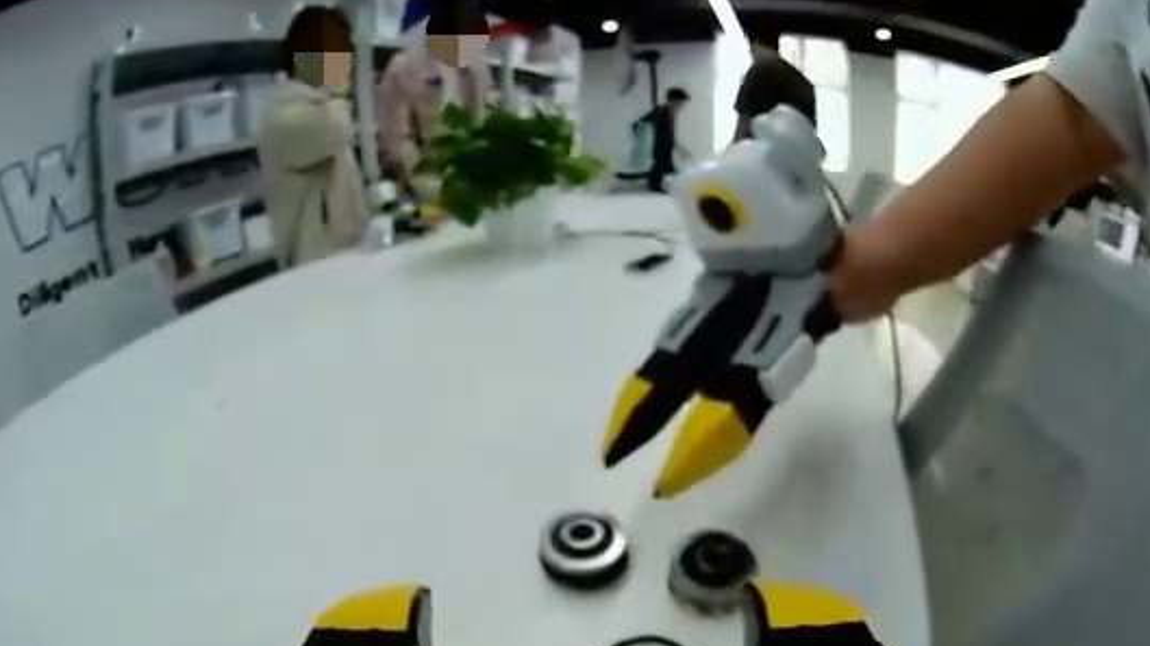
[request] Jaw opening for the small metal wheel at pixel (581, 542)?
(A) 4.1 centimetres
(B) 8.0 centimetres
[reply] A
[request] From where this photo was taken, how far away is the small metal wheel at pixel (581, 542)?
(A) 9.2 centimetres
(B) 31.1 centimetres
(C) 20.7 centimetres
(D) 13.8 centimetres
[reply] C
